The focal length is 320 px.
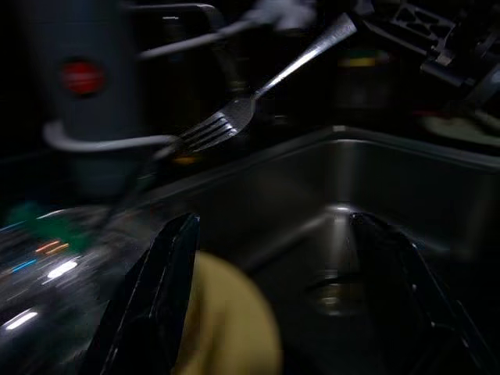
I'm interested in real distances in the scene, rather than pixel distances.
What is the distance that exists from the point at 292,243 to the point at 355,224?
561 millimetres

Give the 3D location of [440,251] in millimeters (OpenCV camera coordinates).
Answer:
(356, 125, 598)

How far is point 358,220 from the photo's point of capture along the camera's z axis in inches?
4.33

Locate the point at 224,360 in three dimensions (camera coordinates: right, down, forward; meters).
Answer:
(-0.018, 0.113, 0.206)

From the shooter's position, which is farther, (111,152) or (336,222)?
(336,222)

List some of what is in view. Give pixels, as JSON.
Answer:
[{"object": "fork", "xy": [234, 116]}]

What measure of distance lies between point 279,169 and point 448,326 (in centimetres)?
56.0

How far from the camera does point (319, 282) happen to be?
57.7 centimetres

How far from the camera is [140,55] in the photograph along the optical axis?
1.350 feet

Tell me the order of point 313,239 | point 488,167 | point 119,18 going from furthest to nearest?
point 313,239
point 488,167
point 119,18

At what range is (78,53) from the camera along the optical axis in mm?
355

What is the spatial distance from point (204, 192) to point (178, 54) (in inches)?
8.27

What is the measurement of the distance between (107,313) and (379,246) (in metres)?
0.070

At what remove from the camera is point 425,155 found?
604mm

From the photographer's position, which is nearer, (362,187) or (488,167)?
(488,167)

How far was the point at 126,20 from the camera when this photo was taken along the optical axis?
372 mm

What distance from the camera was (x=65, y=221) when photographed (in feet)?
0.843

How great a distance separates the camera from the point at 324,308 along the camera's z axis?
20.78 inches
